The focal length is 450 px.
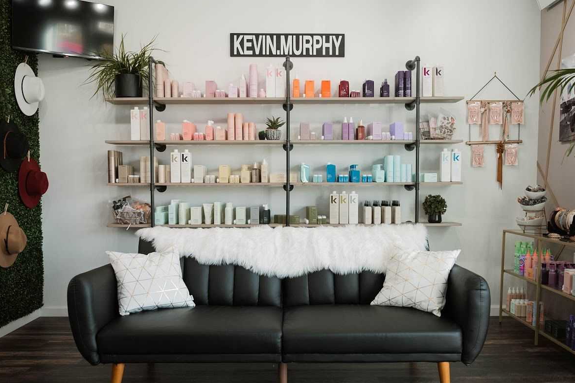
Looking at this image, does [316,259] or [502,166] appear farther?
[502,166]

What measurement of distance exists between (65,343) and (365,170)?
2.88 metres

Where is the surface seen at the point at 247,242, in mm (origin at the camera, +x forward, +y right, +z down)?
(2939, -261, 339)

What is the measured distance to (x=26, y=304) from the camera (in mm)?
3920

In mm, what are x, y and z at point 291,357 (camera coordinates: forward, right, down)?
(2342, 22, 879)

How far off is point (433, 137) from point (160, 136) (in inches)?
94.4

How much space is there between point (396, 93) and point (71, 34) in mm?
2882

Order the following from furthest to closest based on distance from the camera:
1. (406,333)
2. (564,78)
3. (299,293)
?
(564,78) > (299,293) > (406,333)

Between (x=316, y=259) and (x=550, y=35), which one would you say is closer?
(x=316, y=259)

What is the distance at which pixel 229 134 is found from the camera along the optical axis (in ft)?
12.9

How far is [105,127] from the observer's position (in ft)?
13.8

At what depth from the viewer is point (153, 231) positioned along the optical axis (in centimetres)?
305

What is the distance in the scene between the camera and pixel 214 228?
10.2 ft

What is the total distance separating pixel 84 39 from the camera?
4054 mm

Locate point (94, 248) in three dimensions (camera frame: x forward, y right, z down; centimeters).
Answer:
(422, -181, 54)

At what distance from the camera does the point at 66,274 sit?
4224 millimetres

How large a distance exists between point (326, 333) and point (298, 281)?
588mm

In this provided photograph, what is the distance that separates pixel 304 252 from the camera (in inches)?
114

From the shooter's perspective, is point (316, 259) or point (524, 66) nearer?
point (316, 259)

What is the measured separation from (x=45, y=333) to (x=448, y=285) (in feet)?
10.3

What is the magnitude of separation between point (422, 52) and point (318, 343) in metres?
3.03

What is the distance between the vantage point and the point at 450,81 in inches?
166

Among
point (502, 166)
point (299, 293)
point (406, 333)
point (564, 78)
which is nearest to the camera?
point (406, 333)
